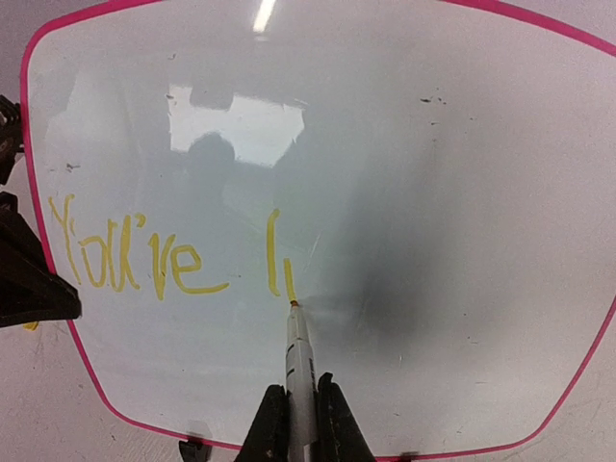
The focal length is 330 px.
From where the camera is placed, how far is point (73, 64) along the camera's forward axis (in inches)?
4.81

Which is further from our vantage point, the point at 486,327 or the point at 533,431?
the point at 533,431

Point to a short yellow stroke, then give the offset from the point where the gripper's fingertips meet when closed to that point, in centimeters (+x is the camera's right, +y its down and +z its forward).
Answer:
[288,279], offset (-0.8, -2.9, 5.9)

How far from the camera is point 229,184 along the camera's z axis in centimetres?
14.0

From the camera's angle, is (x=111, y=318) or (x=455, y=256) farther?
(x=111, y=318)

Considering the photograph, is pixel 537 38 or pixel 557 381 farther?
pixel 557 381

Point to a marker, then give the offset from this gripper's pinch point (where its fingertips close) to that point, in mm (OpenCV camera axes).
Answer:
(298,350), offset (-3, -8, 21)

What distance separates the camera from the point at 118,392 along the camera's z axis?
201 mm

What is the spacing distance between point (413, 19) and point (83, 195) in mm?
175

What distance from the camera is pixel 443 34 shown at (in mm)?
108

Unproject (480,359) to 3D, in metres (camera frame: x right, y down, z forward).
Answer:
(0.103, 0.074, 0.162)

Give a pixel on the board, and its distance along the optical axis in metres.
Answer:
(452, 173), 0.128 metres

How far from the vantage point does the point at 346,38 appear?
11.3 centimetres

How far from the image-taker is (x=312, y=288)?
0.153 meters

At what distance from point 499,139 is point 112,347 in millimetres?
246

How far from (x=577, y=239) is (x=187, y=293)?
0.207 m

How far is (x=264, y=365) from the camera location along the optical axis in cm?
17.3

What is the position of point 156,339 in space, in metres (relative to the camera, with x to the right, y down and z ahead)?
(-0.085, 0.064, 0.176)

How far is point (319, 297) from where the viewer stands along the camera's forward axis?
15.5cm
